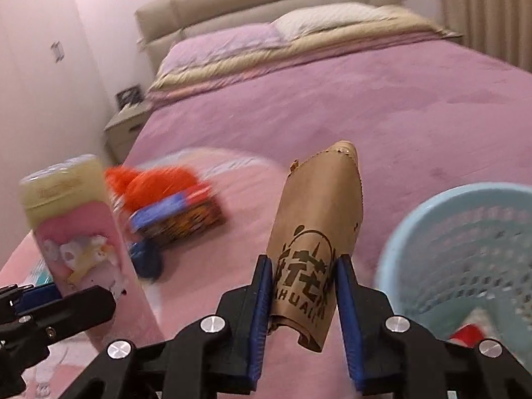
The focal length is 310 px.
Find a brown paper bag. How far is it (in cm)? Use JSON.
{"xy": [317, 237], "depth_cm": 11.9}
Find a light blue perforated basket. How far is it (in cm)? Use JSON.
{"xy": [508, 287], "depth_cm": 36.2}
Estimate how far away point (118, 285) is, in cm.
12.9
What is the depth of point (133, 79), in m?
2.049
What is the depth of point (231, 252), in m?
0.290
